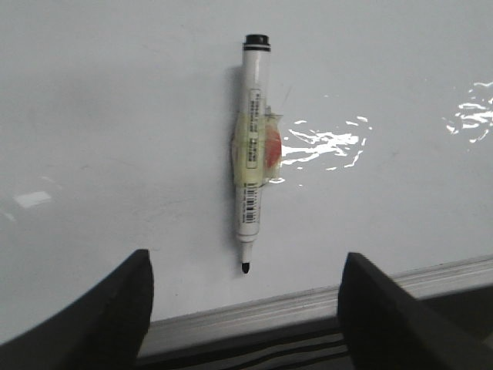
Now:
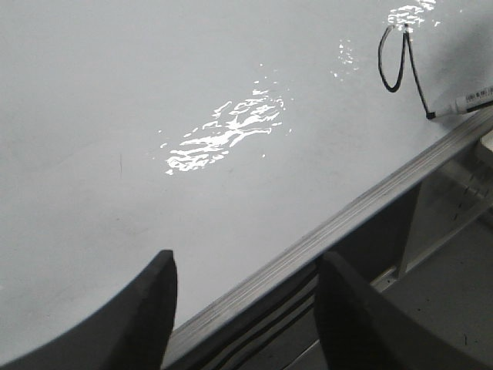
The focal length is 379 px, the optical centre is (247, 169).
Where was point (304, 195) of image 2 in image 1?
[462, 217]
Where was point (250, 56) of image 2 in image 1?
[471, 37]
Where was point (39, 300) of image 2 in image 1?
[154, 202]
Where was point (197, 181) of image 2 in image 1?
[354, 150]
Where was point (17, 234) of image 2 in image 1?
[162, 126]
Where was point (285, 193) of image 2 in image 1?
[442, 206]
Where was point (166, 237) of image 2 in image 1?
[298, 195]
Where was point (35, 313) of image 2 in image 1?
[144, 213]
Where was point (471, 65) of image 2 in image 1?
out of view
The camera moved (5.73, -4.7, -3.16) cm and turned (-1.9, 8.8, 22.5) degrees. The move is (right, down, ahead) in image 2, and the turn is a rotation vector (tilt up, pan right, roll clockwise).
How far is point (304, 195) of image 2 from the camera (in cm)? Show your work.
Same point in image 1: (462, 217)
Lens distortion: small
Corrected for the turn = (462, 217) rotated by (1.9, -8.8, -22.5) degrees = (391, 133)
Parallax in x = 391 - 304 = 87 px
Pixels from centre = 391 - 247 = 144 px
Depth = (focal length × move right - pixels from centre × move ahead) / parallax = (379 × 5.73 - 144 × (-3.16)) / 87 = (2171.67 - (-455.04)) / 87 = 2626.71 / 87 = 30.2 cm
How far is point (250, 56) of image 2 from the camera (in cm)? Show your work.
Same point in image 1: (471, 37)
Lens distortion: small
Corrected for the turn = (471, 37) rotated by (1.9, -8.8, -22.5) degrees = (338, -30)
Parallax in x = 338 - 250 = 88 px
Pixels from centre = 338 - 247 = 91 px
Depth = (focal length × move right - pixels from centre × move ahead) / parallax = (379 × 5.73 - 91 × (-3.16)) / 88 = (2171.67 - (-287.56)) / 88 = 2459.23 / 88 = 27.9 cm
